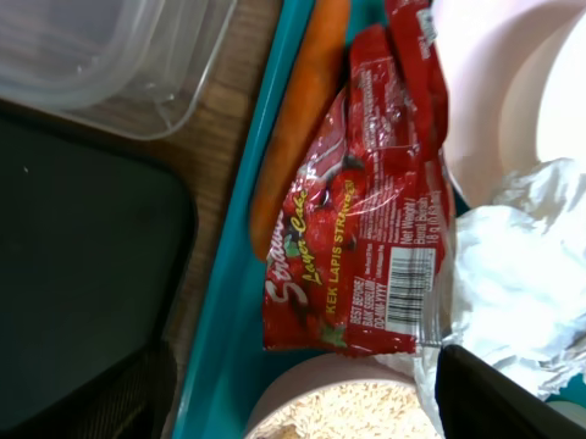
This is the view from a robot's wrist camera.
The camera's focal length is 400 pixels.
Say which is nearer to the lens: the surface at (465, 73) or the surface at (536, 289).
surface at (536, 289)

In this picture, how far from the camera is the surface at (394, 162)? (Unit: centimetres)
16.6

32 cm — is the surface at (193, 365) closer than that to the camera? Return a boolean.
true

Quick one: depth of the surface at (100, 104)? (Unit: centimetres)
17.4

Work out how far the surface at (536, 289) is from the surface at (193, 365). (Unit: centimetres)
15.1

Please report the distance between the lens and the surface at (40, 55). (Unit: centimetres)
17.2

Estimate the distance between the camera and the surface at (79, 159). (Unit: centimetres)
18.0

